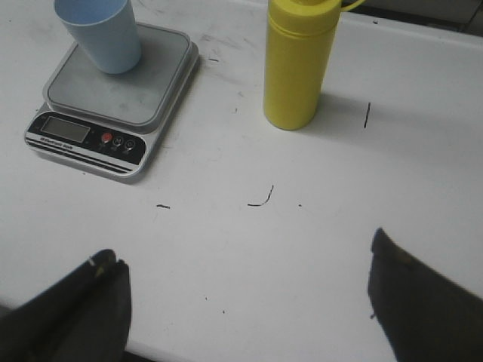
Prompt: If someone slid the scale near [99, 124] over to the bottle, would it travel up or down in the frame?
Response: Up.

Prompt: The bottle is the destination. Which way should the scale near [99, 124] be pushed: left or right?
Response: Right.

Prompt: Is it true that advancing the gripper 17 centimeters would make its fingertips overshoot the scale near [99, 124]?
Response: No.

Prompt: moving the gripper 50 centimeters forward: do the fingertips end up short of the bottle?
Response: No.

